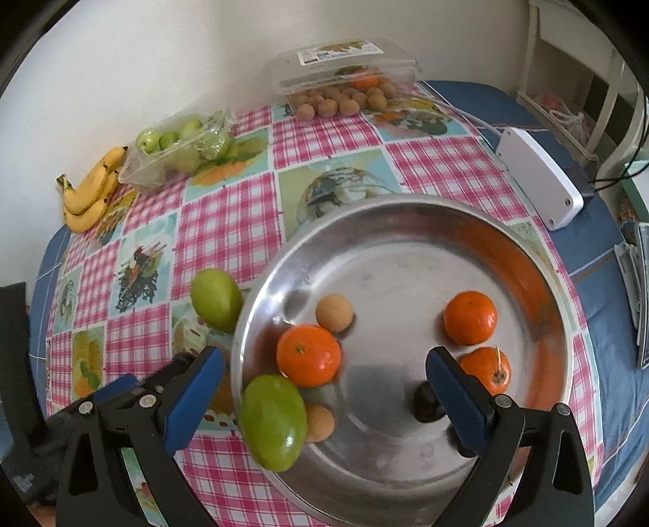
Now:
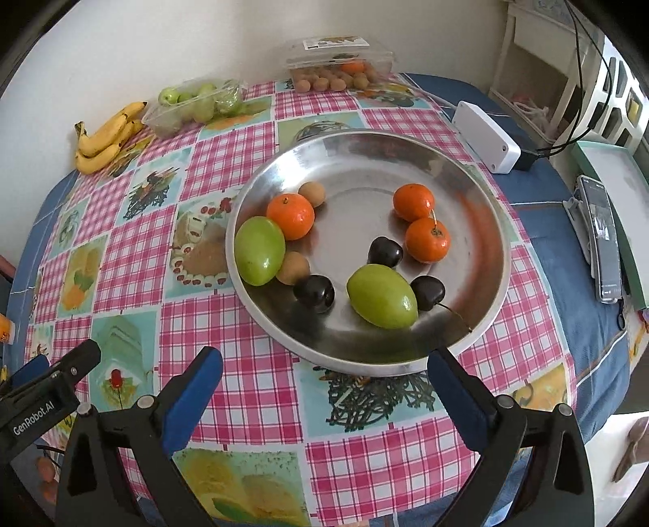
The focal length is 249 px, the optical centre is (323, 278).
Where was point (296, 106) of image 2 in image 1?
[300, 144]
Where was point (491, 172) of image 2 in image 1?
[548, 231]
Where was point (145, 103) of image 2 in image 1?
[126, 149]
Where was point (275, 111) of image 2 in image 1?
[274, 154]
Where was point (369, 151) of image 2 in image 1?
[403, 225]
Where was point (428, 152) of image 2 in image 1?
[487, 228]
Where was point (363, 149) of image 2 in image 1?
[396, 223]
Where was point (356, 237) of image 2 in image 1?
[396, 369]
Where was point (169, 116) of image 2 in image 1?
[148, 171]
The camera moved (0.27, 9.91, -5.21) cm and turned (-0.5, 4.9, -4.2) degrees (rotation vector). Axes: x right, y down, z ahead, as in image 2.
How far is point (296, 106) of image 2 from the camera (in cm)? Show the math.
Same point in image 1: (300, 144)
Lens distortion: too large to triangulate
Depth ≈ 30.7 cm
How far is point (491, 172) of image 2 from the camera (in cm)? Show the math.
Same point in image 1: (548, 231)
Lens distortion: too large to triangulate
Depth ≈ 24.2 cm
